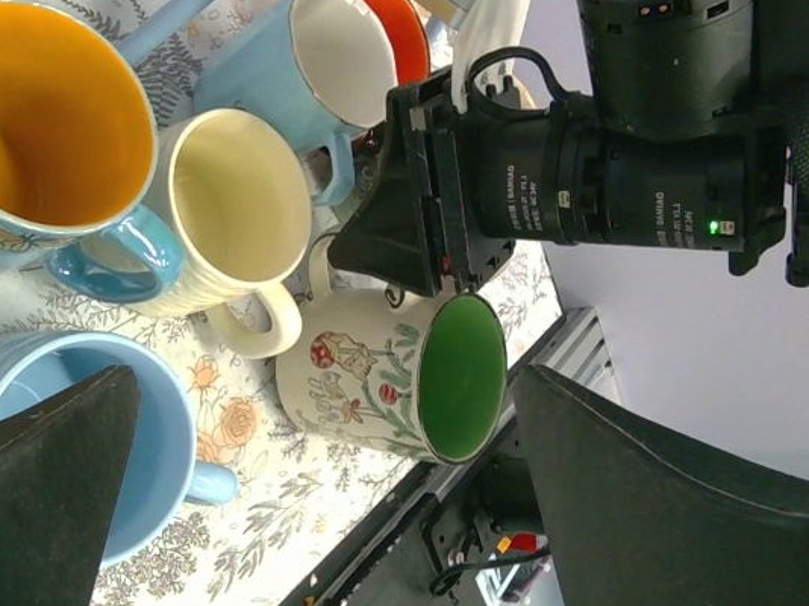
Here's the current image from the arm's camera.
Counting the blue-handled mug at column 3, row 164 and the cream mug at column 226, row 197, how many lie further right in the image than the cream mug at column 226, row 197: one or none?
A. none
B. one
A. none
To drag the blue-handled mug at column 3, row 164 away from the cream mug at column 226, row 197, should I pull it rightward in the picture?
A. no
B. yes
A. no
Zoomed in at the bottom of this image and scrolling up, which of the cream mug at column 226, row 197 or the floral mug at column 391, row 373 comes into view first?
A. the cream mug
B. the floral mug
B. the floral mug
